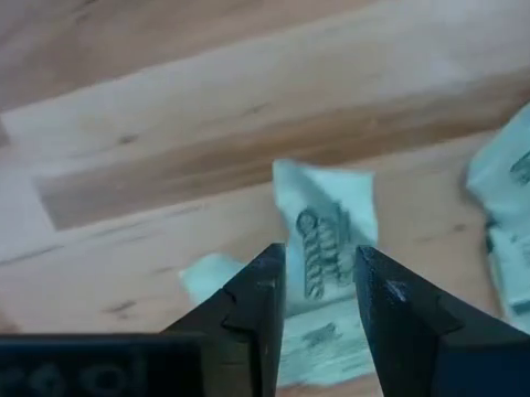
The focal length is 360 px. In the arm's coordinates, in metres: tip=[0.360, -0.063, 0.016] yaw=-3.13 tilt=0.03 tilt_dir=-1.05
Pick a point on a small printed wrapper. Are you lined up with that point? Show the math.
Small printed wrapper: at (325, 259)
Going straight down, the gripper lands at: (323, 250)
Offset right in the picture ~ 0.000 m
Offset up in the picture ~ -0.003 m
Picture right, in the arm's axes = (cos(yaw), sin(yaw)) = (cos(-3.13), sin(-3.13)) = (-1.000, -0.012)
Picture up, in the arm's axes = (-sin(yaw), cos(yaw)) = (0.012, -1.000)
Move = offset right * picture right + offset up * picture up = 0.000 * (-1.000, -0.012) + (-0.003) * (0.012, -1.000) = (0.000, 0.003) m
Target = tip + move = (0.360, -0.063) + (0.000, 0.003) = (0.360, -0.060) m
Distance to move = sqrt(0.000**2 + 0.003**2) = 0.003 m
Lined up (within 0.02 m)? 0.003 < 0.02, so yes
